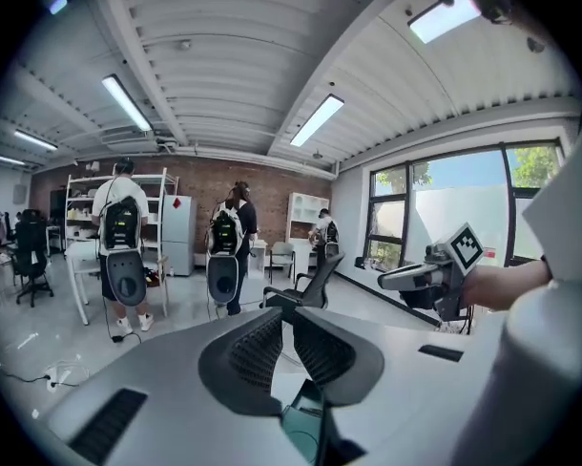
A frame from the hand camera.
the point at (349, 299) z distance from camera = 2.14 m
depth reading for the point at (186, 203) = 2.12 m
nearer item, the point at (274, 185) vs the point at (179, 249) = the point at (179, 249)
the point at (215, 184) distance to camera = 2.75 m
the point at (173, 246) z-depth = 2.08 m
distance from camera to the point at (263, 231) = 3.22 m
